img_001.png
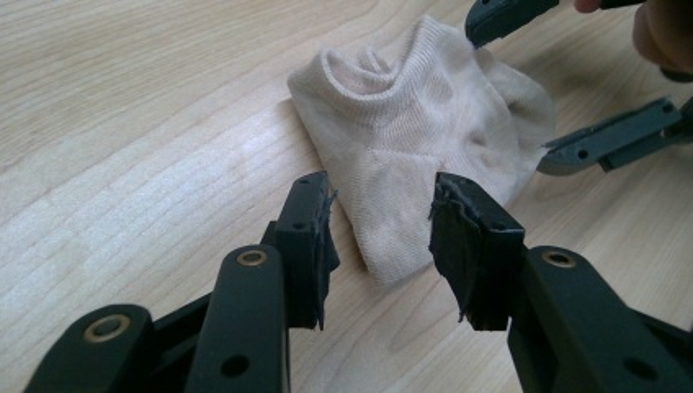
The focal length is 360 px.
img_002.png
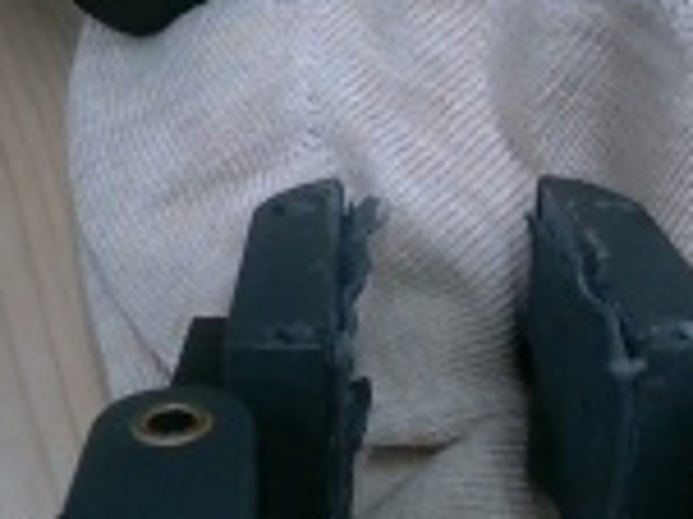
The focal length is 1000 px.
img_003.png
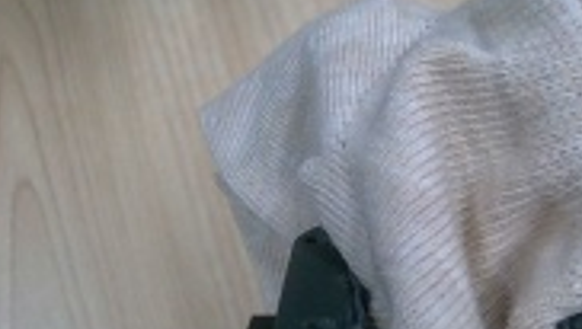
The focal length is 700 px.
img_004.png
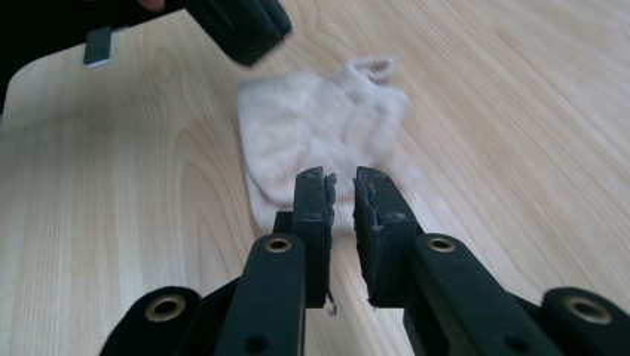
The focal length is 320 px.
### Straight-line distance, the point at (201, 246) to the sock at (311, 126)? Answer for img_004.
8.9 centimetres.

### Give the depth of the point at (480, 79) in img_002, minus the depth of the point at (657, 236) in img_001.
-10.8 centimetres.

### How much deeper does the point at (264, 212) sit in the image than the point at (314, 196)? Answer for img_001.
5.0 centimetres.

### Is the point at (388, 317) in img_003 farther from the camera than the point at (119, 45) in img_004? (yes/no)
No.

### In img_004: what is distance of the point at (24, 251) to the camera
17.5 centimetres.

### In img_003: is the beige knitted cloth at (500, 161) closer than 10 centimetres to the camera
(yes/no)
Yes.

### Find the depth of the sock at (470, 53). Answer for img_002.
9.4 centimetres.

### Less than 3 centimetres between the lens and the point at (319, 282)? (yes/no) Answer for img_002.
No.

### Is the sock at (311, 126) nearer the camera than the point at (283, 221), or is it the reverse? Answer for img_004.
The point at (283, 221).

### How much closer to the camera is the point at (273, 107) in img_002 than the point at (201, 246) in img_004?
6.6 centimetres.

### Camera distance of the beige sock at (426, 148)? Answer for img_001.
13.1 centimetres.

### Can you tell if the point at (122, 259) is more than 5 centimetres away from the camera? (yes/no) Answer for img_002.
Yes.

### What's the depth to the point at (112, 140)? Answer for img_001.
12.4 centimetres.

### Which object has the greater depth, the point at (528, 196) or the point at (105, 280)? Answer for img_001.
The point at (528, 196).

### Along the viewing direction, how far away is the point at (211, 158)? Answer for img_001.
13.4 centimetres.

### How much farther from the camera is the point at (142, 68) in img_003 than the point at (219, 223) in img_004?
8.1 centimetres.

